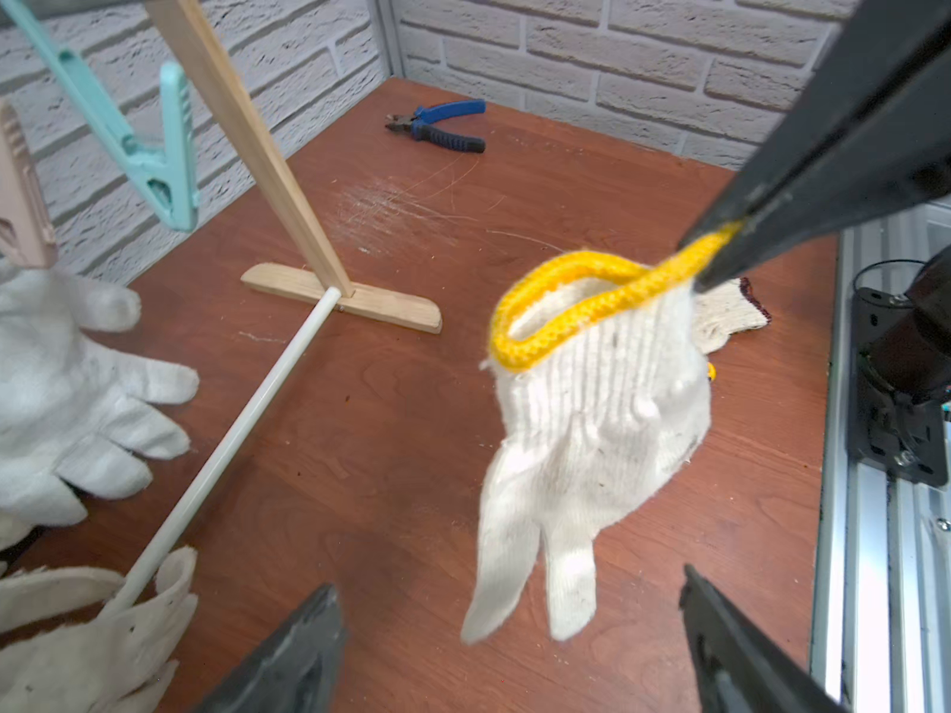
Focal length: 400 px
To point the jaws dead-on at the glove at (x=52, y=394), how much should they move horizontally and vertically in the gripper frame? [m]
left 0.276; down 0.032

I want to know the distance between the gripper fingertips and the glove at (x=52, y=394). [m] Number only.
0.313

